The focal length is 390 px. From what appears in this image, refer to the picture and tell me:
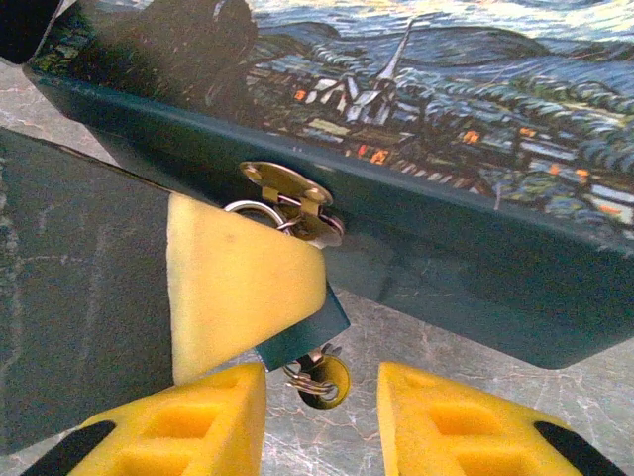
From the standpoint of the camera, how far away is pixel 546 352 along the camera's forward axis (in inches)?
4.88

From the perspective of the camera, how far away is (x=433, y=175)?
0.079 metres

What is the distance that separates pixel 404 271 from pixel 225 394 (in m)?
0.065

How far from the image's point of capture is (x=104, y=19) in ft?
0.408

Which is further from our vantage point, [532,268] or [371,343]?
[371,343]

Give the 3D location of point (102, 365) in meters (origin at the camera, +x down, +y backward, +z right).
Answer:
(0.023, -0.069, -0.039)

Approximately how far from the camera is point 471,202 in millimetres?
75

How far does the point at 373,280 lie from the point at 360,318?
0.052 m

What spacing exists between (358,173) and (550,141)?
1.55 inches

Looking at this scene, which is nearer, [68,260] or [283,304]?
[68,260]

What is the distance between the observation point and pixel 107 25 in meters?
0.122

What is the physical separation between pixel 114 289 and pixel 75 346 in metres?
0.011

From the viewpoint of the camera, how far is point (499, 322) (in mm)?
119

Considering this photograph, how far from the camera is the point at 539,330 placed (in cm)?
11.1

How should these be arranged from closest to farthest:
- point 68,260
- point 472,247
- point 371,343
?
point 68,260 < point 472,247 < point 371,343

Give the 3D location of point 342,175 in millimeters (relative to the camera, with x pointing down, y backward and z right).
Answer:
(-13, -85, 5)

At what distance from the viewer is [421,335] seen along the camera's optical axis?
0.175 m
